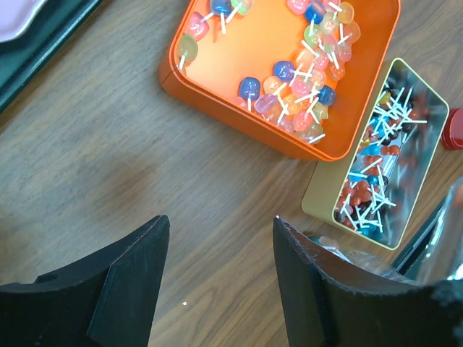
The arm's lateral step to align the jaws with the orange tray seen at (264,37) is 3.8 cm to the right.
The along-axis distance from the fingertips to the orange tray seen at (264,37) works out to 21.1 cm.
